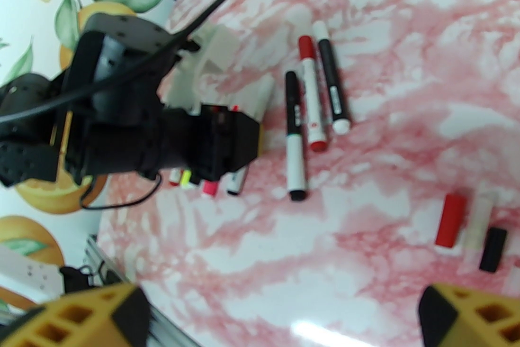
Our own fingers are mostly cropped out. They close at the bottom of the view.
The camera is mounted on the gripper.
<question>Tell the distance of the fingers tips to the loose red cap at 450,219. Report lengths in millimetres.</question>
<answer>around 154 mm</answer>
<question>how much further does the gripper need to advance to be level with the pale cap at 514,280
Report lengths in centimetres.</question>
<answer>around 3.9 cm</answer>
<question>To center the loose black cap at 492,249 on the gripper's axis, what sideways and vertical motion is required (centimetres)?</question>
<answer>right by 13.6 cm and down by 4.8 cm</answer>
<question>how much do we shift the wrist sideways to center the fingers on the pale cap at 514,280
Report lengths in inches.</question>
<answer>right by 5.9 in</answer>
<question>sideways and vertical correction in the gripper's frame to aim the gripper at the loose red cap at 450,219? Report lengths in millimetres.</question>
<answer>right by 113 mm and down by 44 mm</answer>
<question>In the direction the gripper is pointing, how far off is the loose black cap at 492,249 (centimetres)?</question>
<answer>around 6.3 cm</answer>
